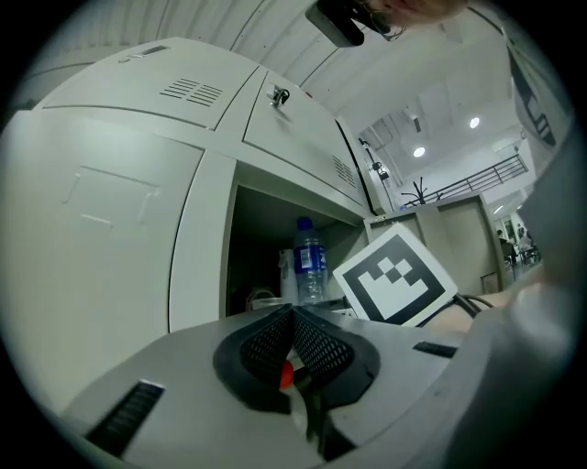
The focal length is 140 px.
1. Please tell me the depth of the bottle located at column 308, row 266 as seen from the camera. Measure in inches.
9.4 in
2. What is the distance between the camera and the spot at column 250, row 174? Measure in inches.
5.2 in
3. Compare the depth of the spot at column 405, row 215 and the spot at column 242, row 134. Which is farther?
the spot at column 405, row 215
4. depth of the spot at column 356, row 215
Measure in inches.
9.5 in
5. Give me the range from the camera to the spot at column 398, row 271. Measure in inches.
3.0 in
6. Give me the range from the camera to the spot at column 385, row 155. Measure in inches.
148.5 in
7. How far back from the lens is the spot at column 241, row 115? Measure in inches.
5.3 in
